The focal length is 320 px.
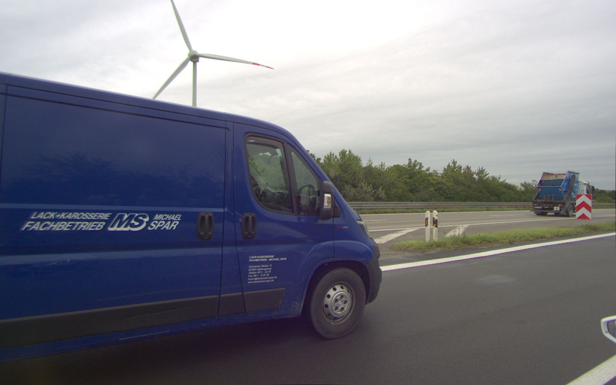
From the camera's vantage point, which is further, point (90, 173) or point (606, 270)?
point (606, 270)

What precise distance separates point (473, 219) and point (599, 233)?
634 centimetres

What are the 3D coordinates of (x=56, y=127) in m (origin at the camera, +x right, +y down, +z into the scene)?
(-1.70, -0.43, 2.11)

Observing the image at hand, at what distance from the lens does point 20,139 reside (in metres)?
2.07

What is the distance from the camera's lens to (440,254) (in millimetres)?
7977

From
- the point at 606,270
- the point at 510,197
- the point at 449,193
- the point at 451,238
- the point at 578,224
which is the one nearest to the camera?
the point at 606,270

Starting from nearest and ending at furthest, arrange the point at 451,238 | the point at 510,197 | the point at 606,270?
the point at 606,270
the point at 451,238
the point at 510,197

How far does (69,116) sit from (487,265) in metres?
7.39

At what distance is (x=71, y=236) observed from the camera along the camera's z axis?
2149mm

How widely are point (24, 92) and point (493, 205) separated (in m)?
41.1

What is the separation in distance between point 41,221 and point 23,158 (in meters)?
0.40

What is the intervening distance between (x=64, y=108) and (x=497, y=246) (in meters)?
10.2

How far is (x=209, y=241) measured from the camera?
2.70m

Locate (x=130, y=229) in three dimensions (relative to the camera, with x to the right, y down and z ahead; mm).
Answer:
(-1338, 248, 2348)

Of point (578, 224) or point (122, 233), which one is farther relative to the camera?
point (578, 224)

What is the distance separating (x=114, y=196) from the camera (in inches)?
84.9

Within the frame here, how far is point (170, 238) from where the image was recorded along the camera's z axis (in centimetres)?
252

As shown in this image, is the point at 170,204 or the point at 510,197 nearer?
the point at 170,204

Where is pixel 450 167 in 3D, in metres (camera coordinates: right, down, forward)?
(19.34, -3.62, 43.68)

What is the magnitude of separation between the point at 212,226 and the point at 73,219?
104 centimetres

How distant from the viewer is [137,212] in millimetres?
2323

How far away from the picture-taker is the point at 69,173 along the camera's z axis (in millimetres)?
2095

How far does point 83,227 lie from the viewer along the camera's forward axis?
2192mm
